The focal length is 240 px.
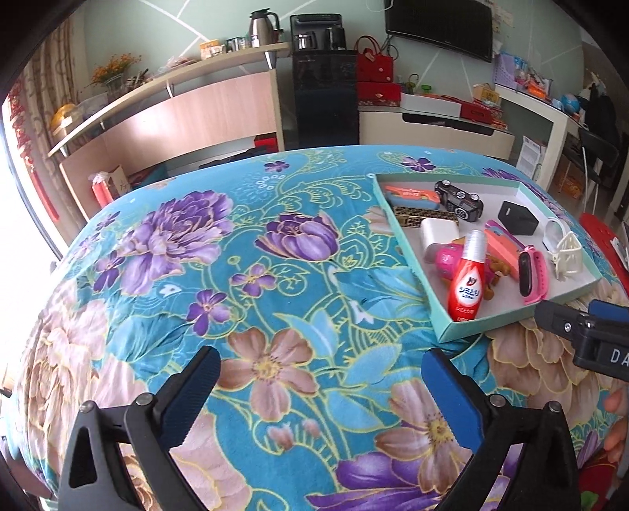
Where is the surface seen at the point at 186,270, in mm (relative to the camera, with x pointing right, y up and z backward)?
(-143, 7, -233)

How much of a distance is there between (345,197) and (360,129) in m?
1.121

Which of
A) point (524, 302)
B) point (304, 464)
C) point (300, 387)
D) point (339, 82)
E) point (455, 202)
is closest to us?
point (304, 464)

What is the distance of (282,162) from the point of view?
14.81 inches

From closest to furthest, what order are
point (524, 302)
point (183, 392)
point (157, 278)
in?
point (183, 392)
point (524, 302)
point (157, 278)

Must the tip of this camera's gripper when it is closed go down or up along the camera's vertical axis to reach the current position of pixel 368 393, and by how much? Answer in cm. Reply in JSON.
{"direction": "down", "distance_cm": 4.3}

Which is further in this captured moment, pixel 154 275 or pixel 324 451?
pixel 154 275

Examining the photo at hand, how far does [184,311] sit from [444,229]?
0.854 ft

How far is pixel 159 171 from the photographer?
1285 mm

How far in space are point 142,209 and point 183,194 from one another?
0.289 ft

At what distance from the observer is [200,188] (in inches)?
13.97

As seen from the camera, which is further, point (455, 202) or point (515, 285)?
point (455, 202)

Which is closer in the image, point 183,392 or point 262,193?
point 183,392

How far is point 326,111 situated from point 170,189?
100.3 centimetres

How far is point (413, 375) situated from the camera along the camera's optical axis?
0.151 meters

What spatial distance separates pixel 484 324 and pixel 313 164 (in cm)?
33.6

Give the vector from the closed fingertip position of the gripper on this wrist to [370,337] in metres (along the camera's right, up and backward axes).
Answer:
(0.039, -0.010, -0.044)

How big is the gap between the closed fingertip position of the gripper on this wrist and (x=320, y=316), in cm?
6.1

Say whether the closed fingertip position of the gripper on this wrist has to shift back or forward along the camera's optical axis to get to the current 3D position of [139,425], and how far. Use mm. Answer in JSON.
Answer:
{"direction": "back", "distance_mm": 82}

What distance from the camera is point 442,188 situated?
0.878 ft

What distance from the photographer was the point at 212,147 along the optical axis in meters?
1.361

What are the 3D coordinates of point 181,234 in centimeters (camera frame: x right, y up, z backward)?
(-18.1, 5.6, -27.7)

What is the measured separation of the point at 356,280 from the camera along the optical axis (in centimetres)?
21.6

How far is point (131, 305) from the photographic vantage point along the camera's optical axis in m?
0.203

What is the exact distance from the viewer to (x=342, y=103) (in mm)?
1007

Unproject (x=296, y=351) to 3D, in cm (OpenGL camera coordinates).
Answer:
(-1.7, -5.5, -17.2)

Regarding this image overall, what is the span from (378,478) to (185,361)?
6.42 inches
